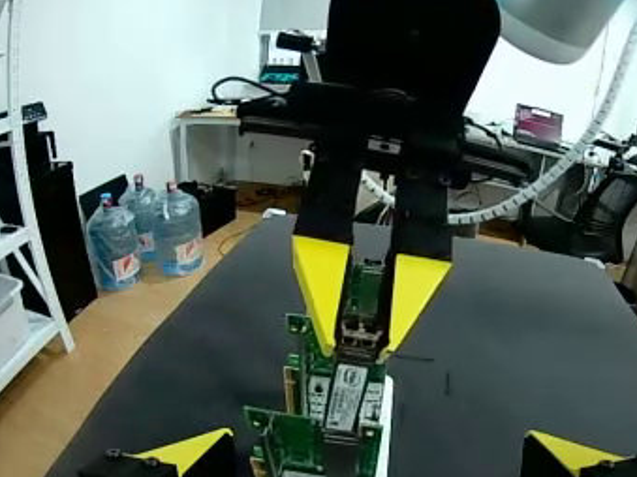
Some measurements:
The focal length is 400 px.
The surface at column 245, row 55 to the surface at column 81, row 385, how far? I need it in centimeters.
285.1 cm.
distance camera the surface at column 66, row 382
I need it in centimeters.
126.7 cm.
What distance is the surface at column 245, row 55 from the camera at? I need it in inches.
124.1 in.
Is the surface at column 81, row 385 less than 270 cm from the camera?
Yep.
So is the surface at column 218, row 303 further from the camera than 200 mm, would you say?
Yep.
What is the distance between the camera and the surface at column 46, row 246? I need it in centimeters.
146.8 cm.
